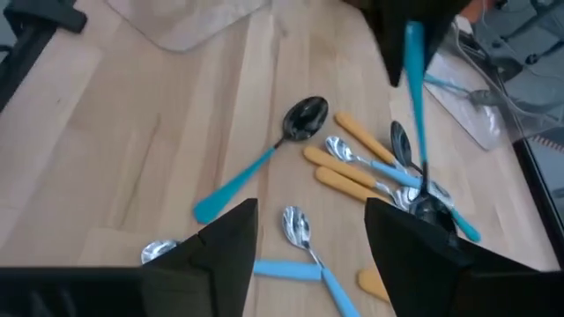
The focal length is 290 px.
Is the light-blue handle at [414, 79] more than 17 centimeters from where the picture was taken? yes
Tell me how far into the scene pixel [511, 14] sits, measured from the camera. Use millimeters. Estimated at 3434 millimeters.
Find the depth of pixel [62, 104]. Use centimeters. 25.0 centimeters, roughly.
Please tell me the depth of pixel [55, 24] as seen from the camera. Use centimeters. Close to 27.5 centimeters.
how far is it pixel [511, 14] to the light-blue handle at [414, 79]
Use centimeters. That's roughly 453.3 centimeters.
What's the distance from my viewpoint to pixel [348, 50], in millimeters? Approximately 459 millimeters.
